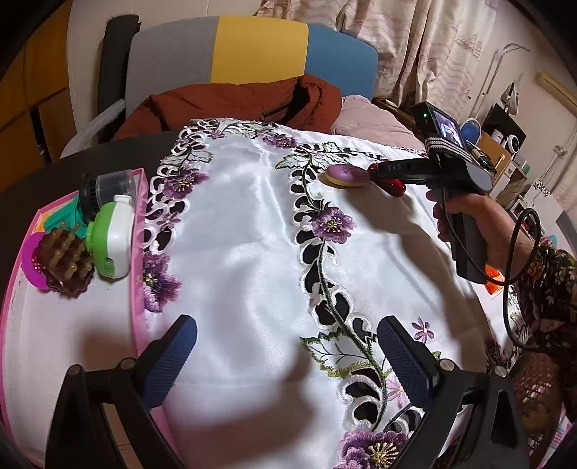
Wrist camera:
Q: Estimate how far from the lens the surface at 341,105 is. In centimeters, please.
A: 63.7
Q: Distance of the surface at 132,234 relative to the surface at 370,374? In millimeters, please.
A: 214
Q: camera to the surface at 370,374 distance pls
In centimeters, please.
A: 13.7
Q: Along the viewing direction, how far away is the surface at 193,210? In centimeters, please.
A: 21.7
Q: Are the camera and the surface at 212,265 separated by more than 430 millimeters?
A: No
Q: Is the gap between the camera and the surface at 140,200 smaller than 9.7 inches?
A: Yes
